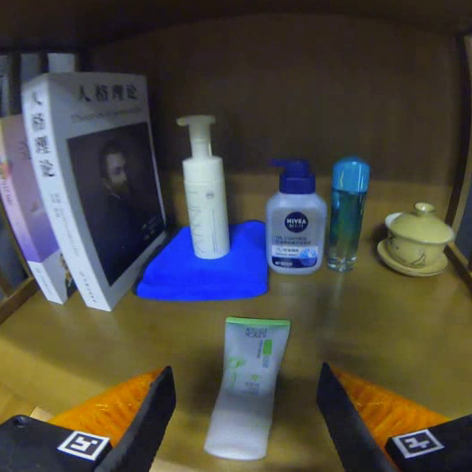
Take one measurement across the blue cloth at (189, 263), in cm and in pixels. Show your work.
Real size ~ 12.5 cm
Endpoints: (147, 266), (264, 259)
Apparent size = sqrt((264 - 147)**2 + (266 - 259)**2) = 117 px
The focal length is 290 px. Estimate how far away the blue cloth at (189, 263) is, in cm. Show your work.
Distance from the camera = focal length * real size / apparent size = 290 * 12.5 / 117 = 31.0 cm
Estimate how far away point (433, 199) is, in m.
0.334
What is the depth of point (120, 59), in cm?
28.9
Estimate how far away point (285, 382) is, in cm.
19.7
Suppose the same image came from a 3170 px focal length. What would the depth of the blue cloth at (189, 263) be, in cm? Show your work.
Distance from the camera = focal length * real size / apparent size = 3170 * 12.5 / 117 = 338.7 cm
